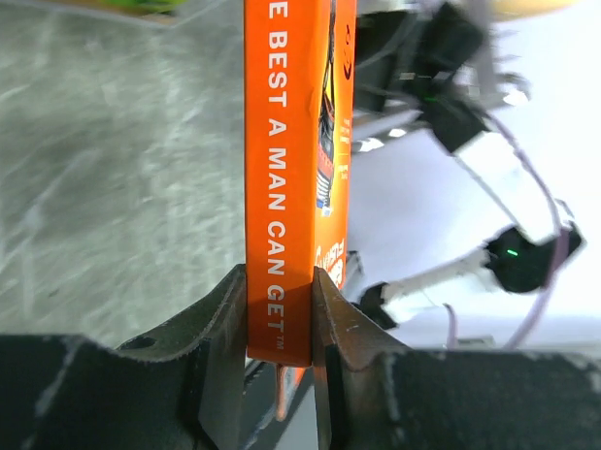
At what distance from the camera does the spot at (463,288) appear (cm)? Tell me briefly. Somewhere near 61.1 cm.
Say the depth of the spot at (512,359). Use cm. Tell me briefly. Depth: 3.3 cm.
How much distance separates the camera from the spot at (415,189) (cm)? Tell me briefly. 92.7 cm.
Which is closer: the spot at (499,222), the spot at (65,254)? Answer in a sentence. That's the spot at (65,254).
